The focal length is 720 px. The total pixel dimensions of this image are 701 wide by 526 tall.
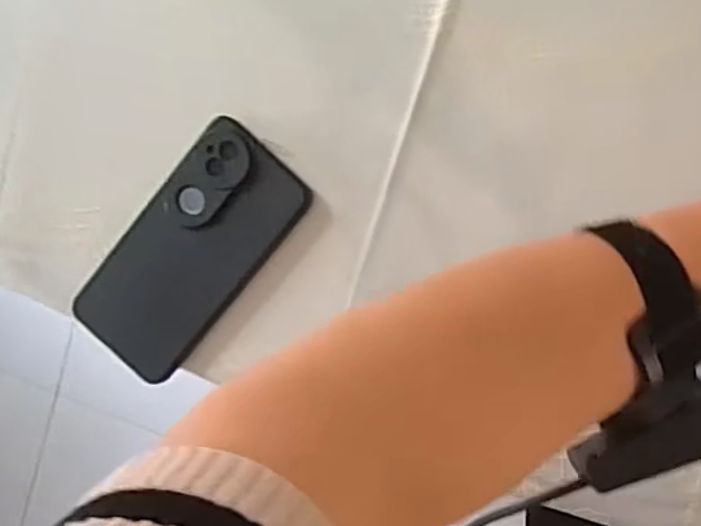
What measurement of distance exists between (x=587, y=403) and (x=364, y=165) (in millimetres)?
263

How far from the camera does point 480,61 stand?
0.443 m

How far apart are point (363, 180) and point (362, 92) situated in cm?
5.2

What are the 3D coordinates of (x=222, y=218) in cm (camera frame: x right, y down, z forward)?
(-7.4, -2.4, 48.0)

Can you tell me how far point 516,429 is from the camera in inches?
8.81

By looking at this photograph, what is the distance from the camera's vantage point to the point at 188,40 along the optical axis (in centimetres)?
50.6

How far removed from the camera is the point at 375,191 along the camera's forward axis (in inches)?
18.11

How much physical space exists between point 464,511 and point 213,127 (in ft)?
1.065

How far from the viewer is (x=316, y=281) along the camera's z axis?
46.1 cm

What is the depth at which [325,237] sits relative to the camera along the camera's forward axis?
18.41 inches

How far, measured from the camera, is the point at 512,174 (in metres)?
0.439

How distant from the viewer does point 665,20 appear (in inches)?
16.16

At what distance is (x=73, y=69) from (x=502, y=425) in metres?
0.405

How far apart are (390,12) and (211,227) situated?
16.7 cm

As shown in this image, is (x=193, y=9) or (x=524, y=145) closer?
(x=524, y=145)

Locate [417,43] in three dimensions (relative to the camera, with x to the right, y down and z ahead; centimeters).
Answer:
(4.4, -12.6, 45.3)

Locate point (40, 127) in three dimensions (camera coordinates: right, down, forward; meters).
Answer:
(-0.189, -0.080, 0.528)

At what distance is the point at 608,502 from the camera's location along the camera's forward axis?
0.414m

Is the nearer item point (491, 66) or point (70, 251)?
point (491, 66)

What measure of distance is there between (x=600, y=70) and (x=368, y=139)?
5.62 inches
